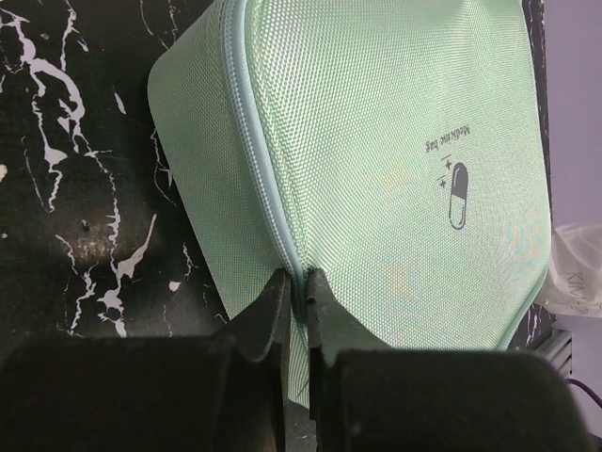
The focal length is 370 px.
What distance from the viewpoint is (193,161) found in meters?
0.159

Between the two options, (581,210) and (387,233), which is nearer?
(387,233)

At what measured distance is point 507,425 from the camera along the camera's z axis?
0.030m

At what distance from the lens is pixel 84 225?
16.8 cm

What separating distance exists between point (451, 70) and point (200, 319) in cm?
19.3

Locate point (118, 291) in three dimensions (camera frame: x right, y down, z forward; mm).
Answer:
(-89, 30, 178)

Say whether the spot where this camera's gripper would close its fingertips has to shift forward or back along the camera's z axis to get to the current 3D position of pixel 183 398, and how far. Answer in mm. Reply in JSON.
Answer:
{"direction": "back", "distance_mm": 111}

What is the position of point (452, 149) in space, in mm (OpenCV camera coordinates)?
(81, -43, 195)

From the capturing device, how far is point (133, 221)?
0.597 feet

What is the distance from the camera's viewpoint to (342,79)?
0.144 m

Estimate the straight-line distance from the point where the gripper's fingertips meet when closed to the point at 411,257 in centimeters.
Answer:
6.0

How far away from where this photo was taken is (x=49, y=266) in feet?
0.523

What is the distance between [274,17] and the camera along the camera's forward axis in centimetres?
12.5

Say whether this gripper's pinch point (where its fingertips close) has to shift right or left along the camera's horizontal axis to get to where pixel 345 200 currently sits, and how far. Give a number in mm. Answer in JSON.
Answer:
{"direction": "right", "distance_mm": 19}

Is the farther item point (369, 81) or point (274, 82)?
point (369, 81)

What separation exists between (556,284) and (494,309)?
32.9 centimetres

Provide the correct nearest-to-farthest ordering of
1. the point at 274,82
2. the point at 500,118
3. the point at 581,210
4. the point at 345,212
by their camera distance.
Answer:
the point at 274,82, the point at 345,212, the point at 500,118, the point at 581,210

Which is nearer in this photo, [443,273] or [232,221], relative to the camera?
[232,221]

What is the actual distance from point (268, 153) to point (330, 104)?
0.117ft

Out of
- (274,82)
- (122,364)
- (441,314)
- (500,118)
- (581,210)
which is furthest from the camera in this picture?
(581,210)

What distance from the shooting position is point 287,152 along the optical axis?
12.8cm

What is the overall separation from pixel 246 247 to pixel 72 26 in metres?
0.130

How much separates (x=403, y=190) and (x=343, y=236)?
0.044 meters

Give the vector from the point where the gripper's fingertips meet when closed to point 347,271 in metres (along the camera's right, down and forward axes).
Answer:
(0.020, -0.002, 0.000)

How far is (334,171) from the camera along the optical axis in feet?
0.468

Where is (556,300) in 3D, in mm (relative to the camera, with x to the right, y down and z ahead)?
(339, 95, 484)

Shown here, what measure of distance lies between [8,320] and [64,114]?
0.092 m
